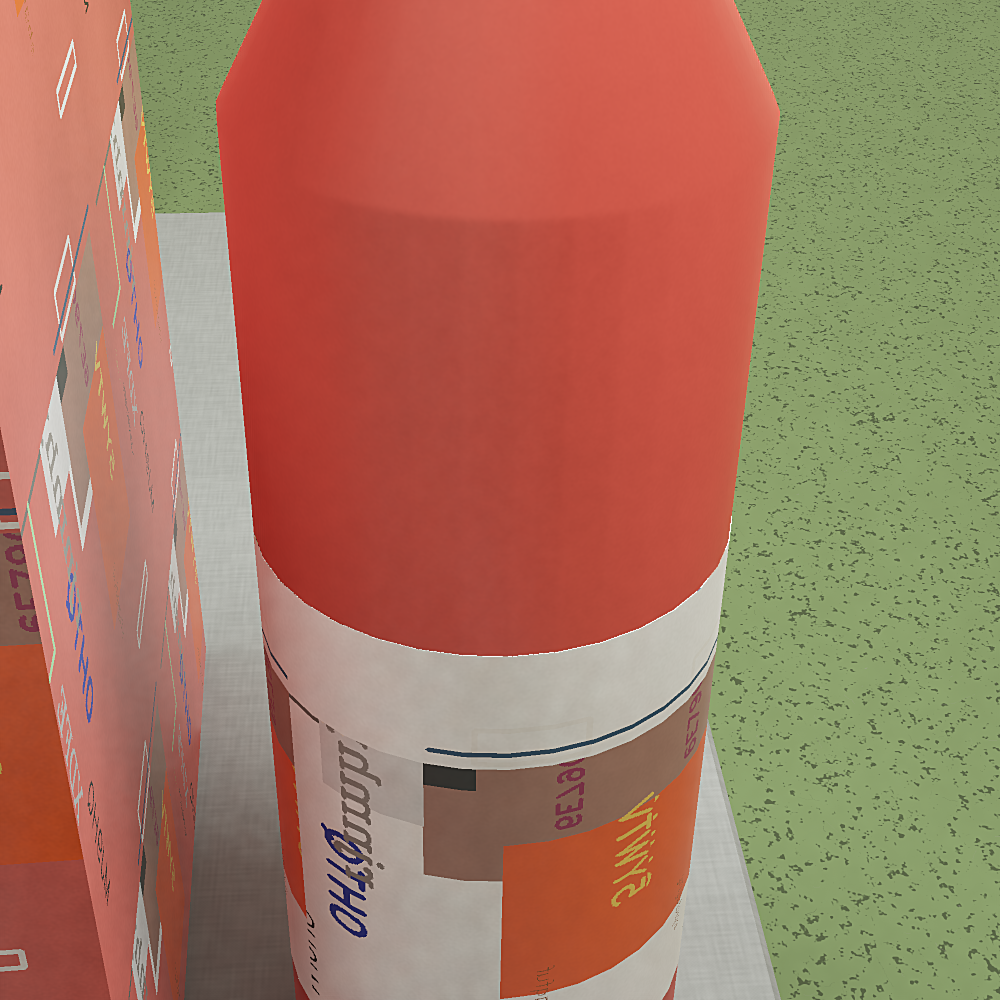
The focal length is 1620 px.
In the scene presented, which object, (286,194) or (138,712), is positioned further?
(138,712)

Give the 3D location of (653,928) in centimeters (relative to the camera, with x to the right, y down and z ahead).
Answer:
(3.1, 8.6, 32.4)

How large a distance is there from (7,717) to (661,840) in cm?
12.9

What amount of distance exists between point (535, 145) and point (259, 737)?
287mm

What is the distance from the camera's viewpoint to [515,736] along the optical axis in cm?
27.3

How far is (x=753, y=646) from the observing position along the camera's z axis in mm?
1597

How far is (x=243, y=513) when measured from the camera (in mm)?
559

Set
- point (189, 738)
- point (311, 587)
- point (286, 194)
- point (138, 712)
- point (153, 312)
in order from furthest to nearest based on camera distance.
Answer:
point (189, 738) → point (153, 312) → point (138, 712) → point (311, 587) → point (286, 194)

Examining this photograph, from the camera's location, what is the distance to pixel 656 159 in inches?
8.77

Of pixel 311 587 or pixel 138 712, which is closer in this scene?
pixel 311 587

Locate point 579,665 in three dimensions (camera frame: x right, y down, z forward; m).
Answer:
(0.013, 0.027, 0.267)

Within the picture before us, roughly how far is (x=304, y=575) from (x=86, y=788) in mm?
50

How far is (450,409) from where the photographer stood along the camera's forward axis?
9.30 inches

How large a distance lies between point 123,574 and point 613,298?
0.454 feet

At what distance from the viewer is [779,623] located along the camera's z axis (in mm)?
1627

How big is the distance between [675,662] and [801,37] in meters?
2.963

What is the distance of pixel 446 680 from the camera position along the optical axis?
0.266 m

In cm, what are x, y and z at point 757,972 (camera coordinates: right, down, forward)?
(6.4, 11.8, 40.3)

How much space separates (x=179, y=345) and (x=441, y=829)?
404 millimetres

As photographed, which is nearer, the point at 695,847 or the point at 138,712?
the point at 138,712

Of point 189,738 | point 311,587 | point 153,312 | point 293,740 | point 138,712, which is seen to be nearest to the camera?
point 311,587

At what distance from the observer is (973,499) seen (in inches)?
71.28

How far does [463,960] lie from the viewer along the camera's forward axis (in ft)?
1.005
